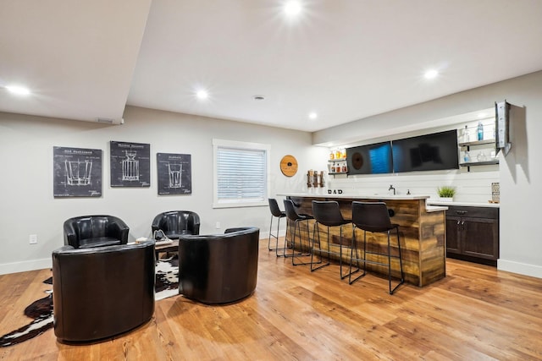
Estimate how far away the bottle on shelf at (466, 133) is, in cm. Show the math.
Edge pixels: (465, 125), (466, 142)
Real size ≈ 29.4 cm
Size in pixels = sqrt((466 - 465)^2 + (142 - 125)^2) = 17 px
Focal length ≈ 280 px
Depth = focal length * real size / size in pixels = 280 * 29.4 / 17 = 484.2 cm
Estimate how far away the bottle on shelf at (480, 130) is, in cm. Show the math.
Edge pixels: (479, 121), (480, 140)
Real size ≈ 31.0 cm
Size in pixels = sqrt((480 - 479)^2 + (140 - 121)^2) = 19 px
Depth = focal length * real size / size in pixels = 280 * 31.0 / 19 = 456.8 cm
